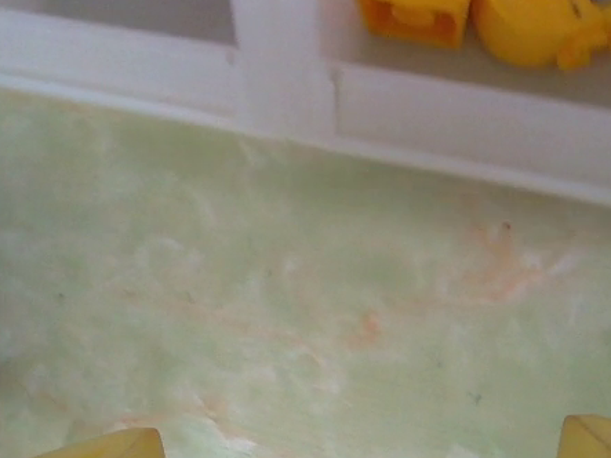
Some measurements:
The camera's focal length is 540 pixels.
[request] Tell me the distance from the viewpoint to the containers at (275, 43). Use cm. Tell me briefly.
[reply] Looking through the camera, the containers at (275, 43) is about 13.4 cm away.
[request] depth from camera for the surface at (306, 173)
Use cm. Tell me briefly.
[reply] In camera coordinates, the surface at (306, 173) has a depth of 18.9 cm.
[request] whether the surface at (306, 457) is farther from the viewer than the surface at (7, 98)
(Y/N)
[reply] N
